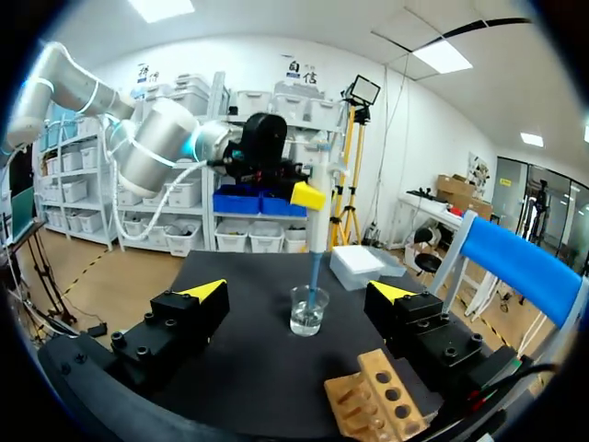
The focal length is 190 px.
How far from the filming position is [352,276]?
0.446m

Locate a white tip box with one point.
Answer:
(364, 266)

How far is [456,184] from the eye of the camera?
239.7 cm

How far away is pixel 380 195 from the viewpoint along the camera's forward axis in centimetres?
252.6

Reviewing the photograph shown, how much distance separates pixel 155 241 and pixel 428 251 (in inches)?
117.57

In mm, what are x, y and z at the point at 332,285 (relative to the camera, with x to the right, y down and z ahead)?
(89, 184, 476)

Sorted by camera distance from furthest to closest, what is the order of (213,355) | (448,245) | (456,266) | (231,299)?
(448,245) → (231,299) → (456,266) → (213,355)

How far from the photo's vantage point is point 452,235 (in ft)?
7.823

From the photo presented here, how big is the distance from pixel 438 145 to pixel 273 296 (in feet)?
11.443

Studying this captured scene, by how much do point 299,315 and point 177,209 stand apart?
1.693 metres

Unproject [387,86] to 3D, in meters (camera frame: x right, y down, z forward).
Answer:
(1.249, -1.801, 2.066)

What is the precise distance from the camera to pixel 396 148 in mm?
2372

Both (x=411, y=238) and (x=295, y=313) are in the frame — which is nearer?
(x=295, y=313)

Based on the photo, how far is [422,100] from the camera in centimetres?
222.8

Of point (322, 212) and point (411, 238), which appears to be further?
point (411, 238)

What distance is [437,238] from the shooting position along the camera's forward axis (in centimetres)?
247.2

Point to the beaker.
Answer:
(307, 309)

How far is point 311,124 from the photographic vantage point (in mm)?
1555

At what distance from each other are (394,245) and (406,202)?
28.70 inches
